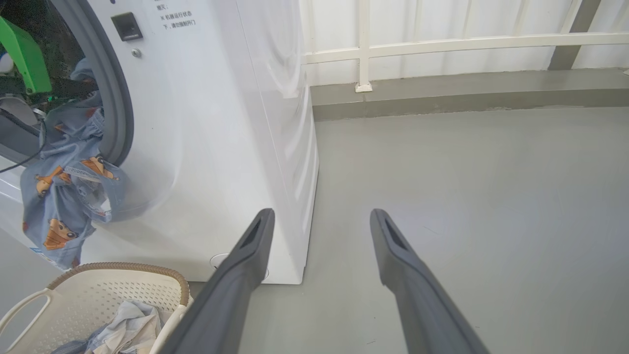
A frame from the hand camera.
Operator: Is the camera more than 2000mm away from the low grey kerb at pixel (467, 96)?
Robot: no
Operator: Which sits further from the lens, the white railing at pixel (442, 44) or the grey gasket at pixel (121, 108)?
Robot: the white railing
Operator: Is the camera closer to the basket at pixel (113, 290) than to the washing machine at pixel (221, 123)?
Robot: no
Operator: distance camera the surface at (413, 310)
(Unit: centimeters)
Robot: ~6.4cm
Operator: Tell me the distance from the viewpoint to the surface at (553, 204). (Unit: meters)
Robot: ~0.539m
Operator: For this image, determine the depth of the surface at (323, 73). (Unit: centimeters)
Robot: ~107.2cm
